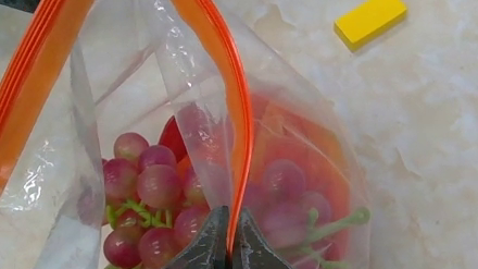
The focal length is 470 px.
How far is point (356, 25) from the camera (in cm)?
35.1
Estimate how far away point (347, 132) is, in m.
0.339
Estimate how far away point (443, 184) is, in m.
0.320
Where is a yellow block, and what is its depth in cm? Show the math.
Location: (369, 17)
Opposite edges: (361, 4), (381, 34)
Size in the image = sqrt((381 - 361)^2 + (34 - 4)^2) = 36 px
Actual size ≈ 2.8 cm
Depth = focal length * actual size / size in the image = 470 * 2.8 / 36 = 36.6 cm
